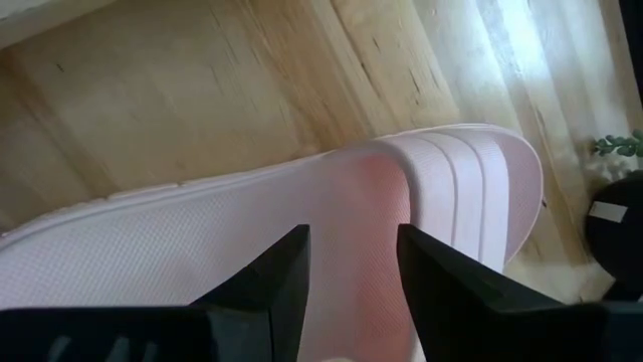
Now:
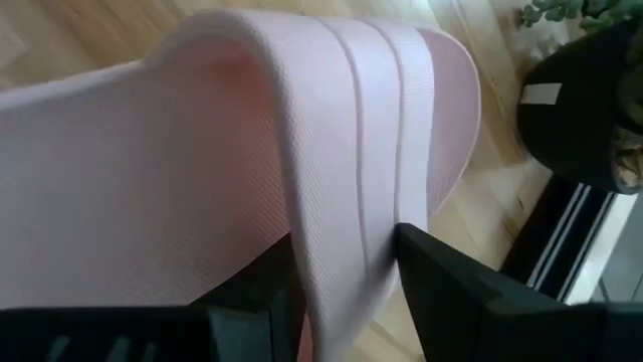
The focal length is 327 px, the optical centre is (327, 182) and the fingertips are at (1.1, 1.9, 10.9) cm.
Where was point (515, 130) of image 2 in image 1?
[583, 238]
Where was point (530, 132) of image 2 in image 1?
[597, 242]
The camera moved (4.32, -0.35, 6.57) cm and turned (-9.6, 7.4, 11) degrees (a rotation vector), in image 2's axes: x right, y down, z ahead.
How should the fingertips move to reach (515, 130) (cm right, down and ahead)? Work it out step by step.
Match in image 1: (583, 238)
Lens distortion: small
With the camera's turn undone = (583, 238) rotated by (9.6, -7.4, -11) degrees = (521, 139)
Parallax in y = 139 - 130 = 9 px, too small to triangulate
Depth: about 23.9 cm
Right of the camera: about 13.9 cm
Down from the camera: about -3.9 cm
From the fingertips = (right, down, depth) - fingertips = (13.9, -3.9, 23.9) - (1.1, 1.9, 10.9) = (12.8, -5.8, 13.0) cm
Between the fingers? no
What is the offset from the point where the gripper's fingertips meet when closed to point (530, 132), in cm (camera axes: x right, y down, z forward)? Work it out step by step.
Match in image 1: (597, 242)
Lens distortion: small
With the camera's turn undone = (597, 242) rotated by (9.6, -7.4, -11) degrees = (533, 140)
Parallax in y = 140 - 132 = 8 px, too small to triangulate
Depth: about 22.3 cm
Right of the camera: about 14.0 cm
Down from the camera: about -3.5 cm
From the fingertips = (right, down, depth) - fingertips = (14.0, -3.5, 22.3) - (1.1, 1.9, 10.9) = (12.9, -5.4, 11.4) cm
Between the fingers? no
